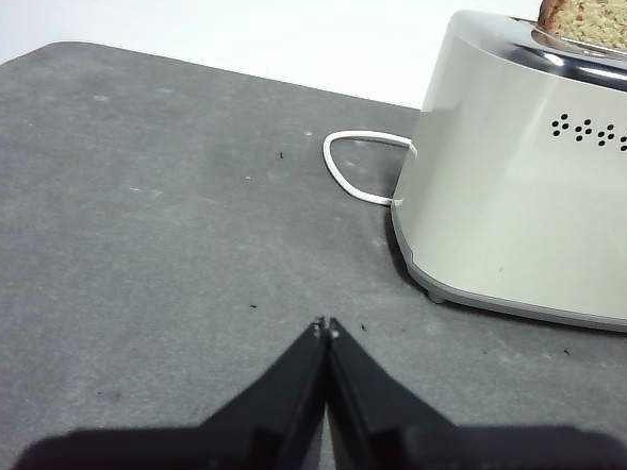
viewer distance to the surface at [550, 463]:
0.052 metres
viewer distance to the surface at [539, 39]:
0.281 metres
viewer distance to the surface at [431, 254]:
0.331 metres
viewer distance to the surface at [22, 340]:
0.258 metres
